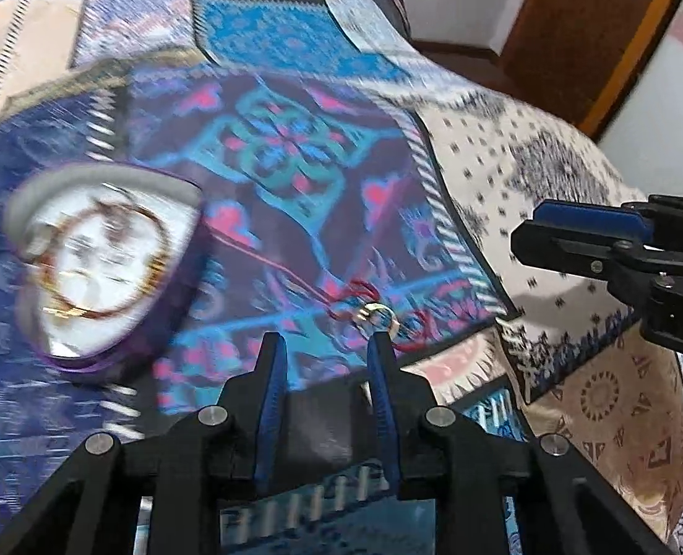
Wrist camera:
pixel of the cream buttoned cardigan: not visible
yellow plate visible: no
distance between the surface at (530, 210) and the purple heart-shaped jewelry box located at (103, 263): 0.27 meters
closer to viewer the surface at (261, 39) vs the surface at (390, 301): the surface at (390, 301)
